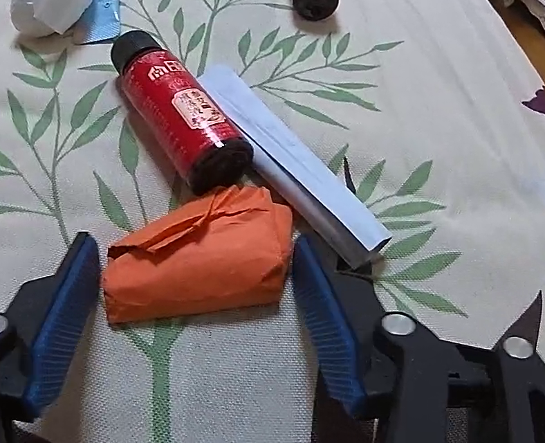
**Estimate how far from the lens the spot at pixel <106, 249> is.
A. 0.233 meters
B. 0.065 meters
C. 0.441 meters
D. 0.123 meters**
D.

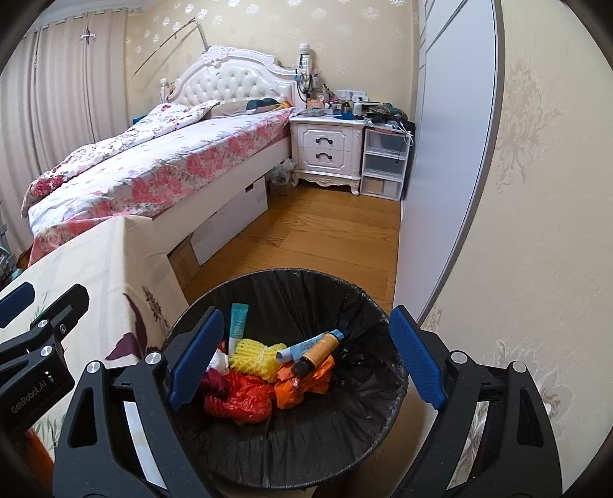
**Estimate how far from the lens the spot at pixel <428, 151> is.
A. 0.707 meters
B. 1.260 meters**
A.

